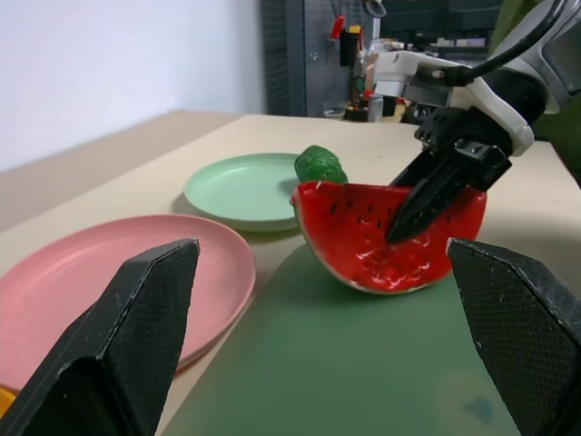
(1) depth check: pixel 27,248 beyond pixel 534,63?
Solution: yes
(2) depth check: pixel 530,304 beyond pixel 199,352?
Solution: no
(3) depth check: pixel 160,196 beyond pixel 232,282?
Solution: yes
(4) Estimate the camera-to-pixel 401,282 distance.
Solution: 27.2 cm
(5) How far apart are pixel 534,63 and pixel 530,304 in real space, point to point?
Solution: 22.7 cm
